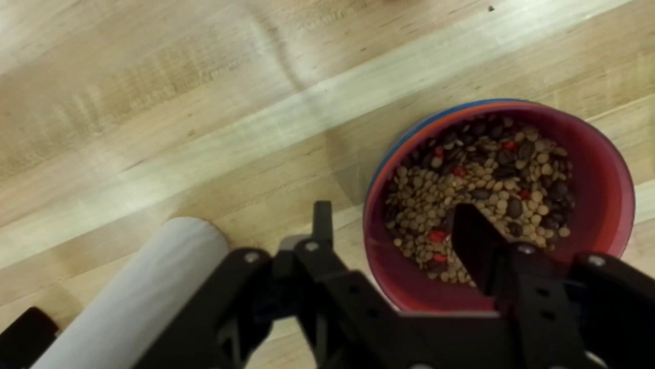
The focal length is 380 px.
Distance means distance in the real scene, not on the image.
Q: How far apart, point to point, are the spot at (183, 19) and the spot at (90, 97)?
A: approx. 75 millimetres
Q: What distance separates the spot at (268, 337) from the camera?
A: approx. 291 millimetres
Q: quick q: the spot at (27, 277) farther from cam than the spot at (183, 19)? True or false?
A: true
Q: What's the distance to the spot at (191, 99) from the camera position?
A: approx. 220 millimetres
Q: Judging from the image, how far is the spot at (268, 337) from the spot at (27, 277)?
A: approx. 181 millimetres
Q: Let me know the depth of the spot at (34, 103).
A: approx. 225 millimetres
